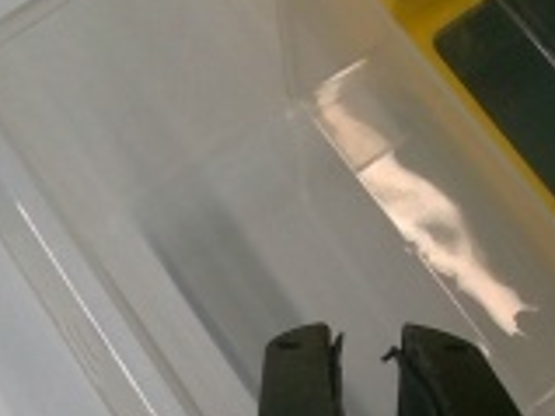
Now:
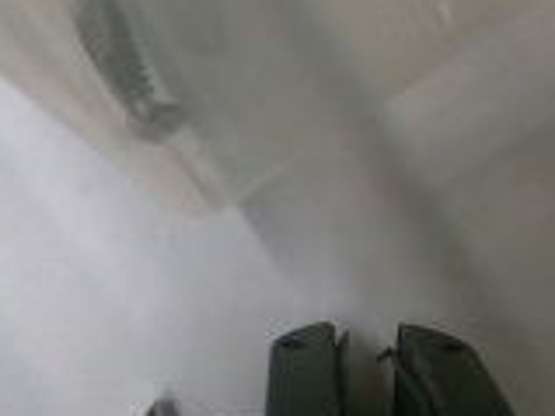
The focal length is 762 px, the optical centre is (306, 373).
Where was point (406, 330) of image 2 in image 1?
on the gripper
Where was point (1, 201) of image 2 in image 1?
out of view
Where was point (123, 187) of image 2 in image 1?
out of view
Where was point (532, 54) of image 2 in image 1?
out of view
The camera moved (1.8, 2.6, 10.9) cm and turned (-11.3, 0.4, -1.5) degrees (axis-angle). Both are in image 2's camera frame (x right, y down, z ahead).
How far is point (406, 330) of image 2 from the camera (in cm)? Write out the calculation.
Same point in image 1: it moves with the camera, so can't triangulate
Depth by eye ~ 10.8 cm
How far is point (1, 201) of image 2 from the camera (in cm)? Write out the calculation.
Same point in image 1: out of view, so can't triangulate
Depth by eye ~ 11.0 cm
